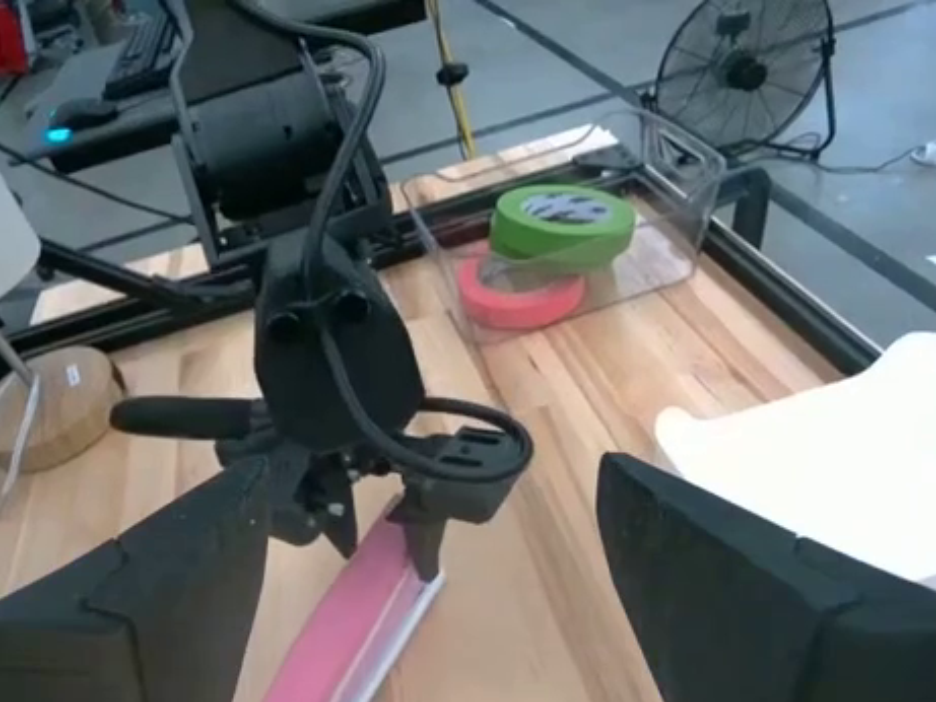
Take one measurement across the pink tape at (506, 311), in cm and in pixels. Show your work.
True size ≈ 11.1 cm
Opposite edges: (456, 276), (570, 313)
Size in the image = √((570 - 456)² + (313 - 276)²) = 120 px
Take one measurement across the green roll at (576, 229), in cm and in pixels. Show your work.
True size ≈ 12.0 cm
Opposite edges: (492, 215), (630, 238)
Size in the image = √((630 - 492)² + (238 - 215)²) = 140 px
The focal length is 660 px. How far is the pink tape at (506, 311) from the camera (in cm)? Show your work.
Depth = focal length · true size / size in the image = 660 · 11.1 / 120 = 61.0 cm
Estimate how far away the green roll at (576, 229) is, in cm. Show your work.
Depth = focal length · true size / size in the image = 660 · 12.0 / 140 = 56.6 cm
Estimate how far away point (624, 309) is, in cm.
59.4
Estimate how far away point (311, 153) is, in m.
0.278
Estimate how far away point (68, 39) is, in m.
4.304
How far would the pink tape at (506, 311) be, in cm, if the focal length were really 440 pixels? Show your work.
Depth = focal length · true size / size in the image = 440 · 11.1 / 120 = 40.7 cm
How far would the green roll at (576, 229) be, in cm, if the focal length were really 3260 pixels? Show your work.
Depth = focal length · true size / size in the image = 3260 · 12.0 / 140 = 279.4 cm
